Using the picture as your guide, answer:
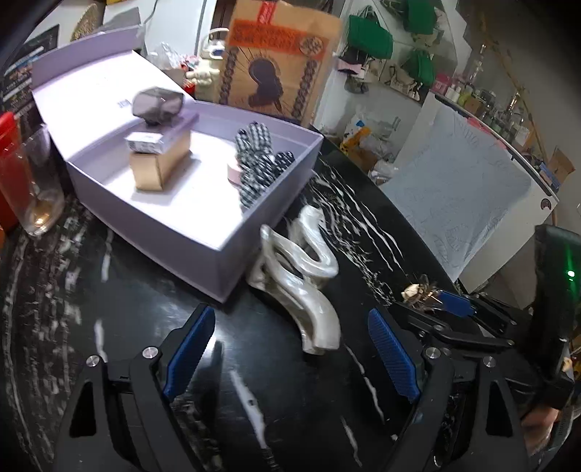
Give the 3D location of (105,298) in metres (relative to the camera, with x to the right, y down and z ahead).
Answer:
(-0.145, 0.042, 0.128)

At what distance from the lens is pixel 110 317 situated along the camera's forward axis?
0.12 m

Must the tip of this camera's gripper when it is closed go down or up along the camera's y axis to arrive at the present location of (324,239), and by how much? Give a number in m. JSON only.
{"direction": "up", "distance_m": 0.041}

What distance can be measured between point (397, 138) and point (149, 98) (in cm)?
219.6

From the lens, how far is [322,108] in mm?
1757

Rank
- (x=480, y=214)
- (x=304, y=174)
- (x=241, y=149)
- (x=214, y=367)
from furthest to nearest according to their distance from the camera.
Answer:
(x=480, y=214), (x=304, y=174), (x=241, y=149), (x=214, y=367)

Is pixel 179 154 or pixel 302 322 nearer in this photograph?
pixel 302 322

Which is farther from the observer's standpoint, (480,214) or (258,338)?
(480,214)

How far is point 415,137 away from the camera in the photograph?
52.31 inches

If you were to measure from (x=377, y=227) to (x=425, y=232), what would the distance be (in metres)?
0.53

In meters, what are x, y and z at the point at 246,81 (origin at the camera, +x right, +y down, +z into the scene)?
(-0.063, -0.239, 0.256)

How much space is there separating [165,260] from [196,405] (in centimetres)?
10.7

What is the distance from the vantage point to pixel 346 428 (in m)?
0.11

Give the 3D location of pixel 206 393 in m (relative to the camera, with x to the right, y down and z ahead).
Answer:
(-0.053, 0.094, 0.111)

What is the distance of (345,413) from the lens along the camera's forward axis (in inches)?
4.68

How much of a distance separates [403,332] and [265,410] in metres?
0.10

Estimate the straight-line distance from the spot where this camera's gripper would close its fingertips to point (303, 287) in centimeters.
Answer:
1.4

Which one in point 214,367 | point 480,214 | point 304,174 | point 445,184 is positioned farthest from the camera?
point 445,184

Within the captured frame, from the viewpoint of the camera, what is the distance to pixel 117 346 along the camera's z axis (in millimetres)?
110

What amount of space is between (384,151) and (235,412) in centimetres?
192.6

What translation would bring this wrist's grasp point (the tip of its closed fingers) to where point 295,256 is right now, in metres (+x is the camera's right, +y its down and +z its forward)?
(0.004, -0.027, 0.022)

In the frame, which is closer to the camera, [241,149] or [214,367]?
[214,367]

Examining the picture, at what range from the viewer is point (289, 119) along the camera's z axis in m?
0.30

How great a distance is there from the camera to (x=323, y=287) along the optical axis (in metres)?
0.18

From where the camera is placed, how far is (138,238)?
0.15 m

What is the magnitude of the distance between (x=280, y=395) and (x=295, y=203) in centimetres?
19.3

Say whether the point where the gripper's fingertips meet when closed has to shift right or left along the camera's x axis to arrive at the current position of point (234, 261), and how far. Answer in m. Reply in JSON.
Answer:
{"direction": "left", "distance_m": 0.036}
